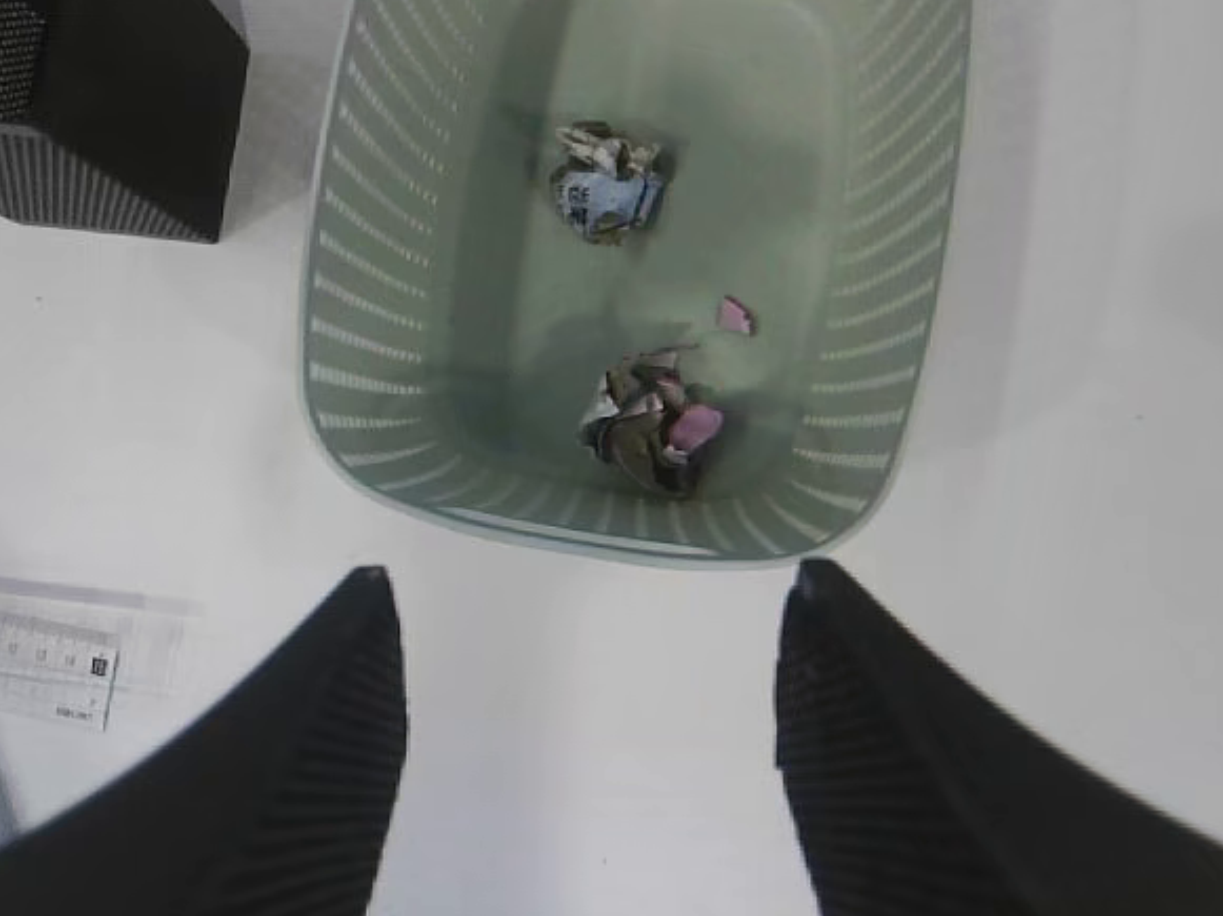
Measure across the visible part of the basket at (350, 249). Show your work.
Real size: about 15.7 cm
Edge pixels: (315, 186), (945, 249)
Size in pixels = sqrt((945 - 315)^2 + (249 - 186)^2) = 633 px
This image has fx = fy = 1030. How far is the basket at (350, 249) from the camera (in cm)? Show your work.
Distance from the camera = focal length * real size / size in pixels = 1030 * 15.7 / 633 = 25.5 cm
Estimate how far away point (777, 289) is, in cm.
33.9
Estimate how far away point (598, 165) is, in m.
0.331
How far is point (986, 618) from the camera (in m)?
0.326
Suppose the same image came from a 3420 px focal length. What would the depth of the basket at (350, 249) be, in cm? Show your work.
Distance from the camera = focal length * real size / size in pixels = 3420 * 15.7 / 633 = 84.8 cm
